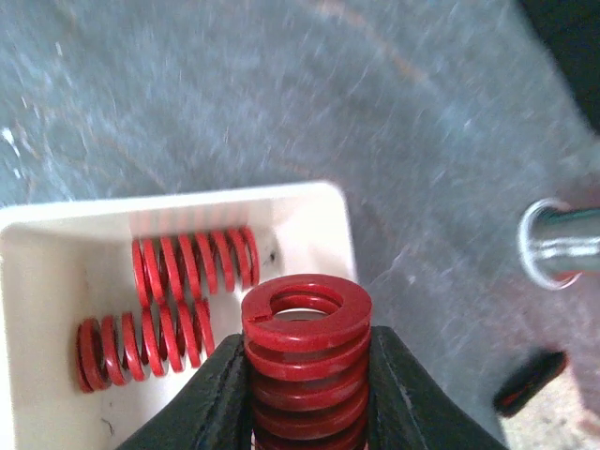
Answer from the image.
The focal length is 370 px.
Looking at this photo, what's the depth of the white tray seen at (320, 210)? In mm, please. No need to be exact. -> Depth: 136 mm.
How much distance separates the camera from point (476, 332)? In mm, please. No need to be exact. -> About 233 mm.
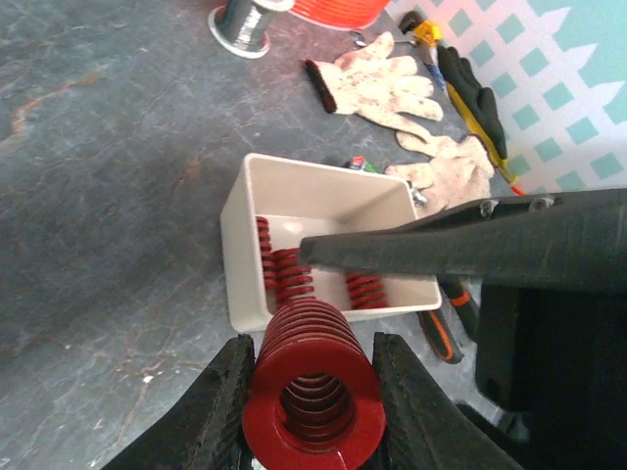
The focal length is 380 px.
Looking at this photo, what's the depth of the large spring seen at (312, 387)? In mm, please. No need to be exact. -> Depth: 95 mm.
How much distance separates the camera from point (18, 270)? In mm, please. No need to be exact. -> About 219 mm.
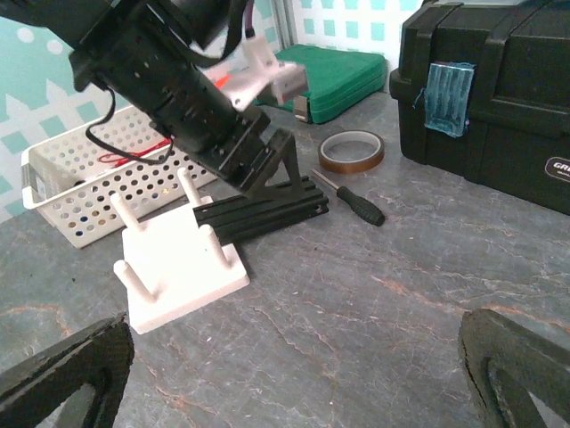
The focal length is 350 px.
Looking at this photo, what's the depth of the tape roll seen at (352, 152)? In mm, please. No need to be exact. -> Depth: 501 mm.
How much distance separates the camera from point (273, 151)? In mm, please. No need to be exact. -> About 297 mm.
